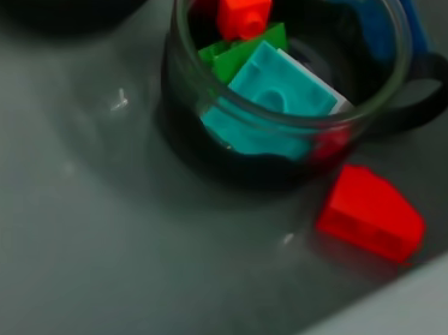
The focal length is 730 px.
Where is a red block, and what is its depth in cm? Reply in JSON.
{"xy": [368, 214], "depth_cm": 25.2}
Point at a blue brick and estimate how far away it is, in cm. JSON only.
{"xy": [269, 81], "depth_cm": 24.0}
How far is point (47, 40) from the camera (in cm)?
28.1
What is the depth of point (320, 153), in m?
0.23
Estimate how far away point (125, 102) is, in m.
0.27
